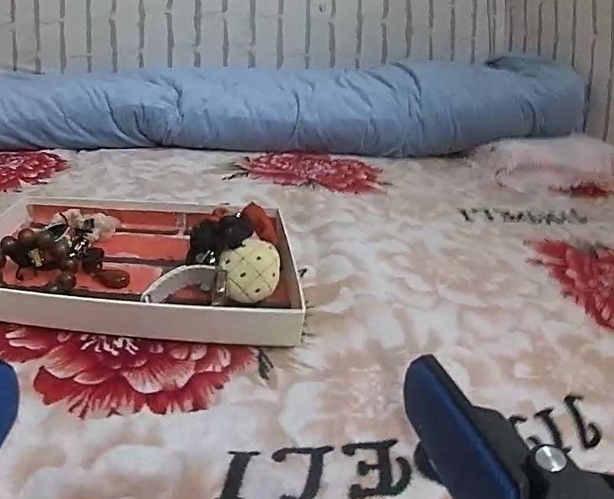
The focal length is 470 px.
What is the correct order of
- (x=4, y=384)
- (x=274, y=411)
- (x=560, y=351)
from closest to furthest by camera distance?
(x=4, y=384) → (x=274, y=411) → (x=560, y=351)

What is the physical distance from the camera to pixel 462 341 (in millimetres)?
400

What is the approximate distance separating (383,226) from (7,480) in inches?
20.66

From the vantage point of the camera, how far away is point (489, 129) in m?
0.987

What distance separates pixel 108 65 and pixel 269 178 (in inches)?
30.97

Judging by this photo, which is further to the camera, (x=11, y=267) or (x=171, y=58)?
(x=171, y=58)

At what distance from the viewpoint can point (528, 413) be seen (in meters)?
0.316

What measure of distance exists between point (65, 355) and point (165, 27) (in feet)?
3.806

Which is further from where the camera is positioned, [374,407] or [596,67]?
[596,67]

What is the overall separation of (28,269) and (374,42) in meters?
1.237

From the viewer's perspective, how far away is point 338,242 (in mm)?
561

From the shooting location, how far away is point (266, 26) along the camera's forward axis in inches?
49.73

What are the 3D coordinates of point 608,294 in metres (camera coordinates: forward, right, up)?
(0.498, 0.381, -0.061)

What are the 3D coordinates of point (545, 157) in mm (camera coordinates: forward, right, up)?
(943, 543, 191)

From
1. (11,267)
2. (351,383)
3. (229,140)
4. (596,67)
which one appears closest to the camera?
(351,383)

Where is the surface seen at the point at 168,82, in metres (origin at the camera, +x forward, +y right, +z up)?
(0.985, -0.304, 0.379)

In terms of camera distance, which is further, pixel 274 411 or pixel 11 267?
pixel 11 267

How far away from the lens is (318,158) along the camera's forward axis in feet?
3.135

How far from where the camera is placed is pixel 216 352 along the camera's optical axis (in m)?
0.371

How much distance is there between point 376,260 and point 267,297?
0.146 meters

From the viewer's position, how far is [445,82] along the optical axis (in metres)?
1.009

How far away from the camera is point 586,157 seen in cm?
95.5

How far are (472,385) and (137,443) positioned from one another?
0.249 metres
